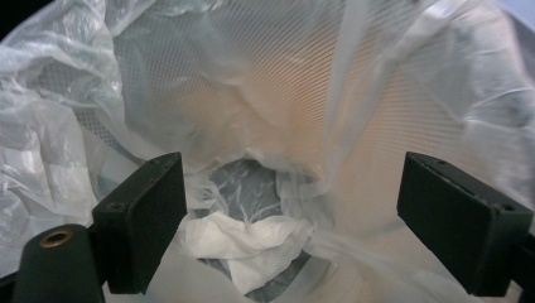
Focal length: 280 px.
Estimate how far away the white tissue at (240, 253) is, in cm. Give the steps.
Actual size ≈ 12.5 cm
Edge pixels: (182, 250), (295, 256)
Size in pixels = √((295 - 182)² + (256 - 250)²) = 113 px
Distance from the camera = focal length × actual size / size in pixels = 280 × 12.5 / 113 = 31.0 cm
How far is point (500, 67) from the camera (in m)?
0.117
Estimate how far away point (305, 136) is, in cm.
29.2
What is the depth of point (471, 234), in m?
0.069
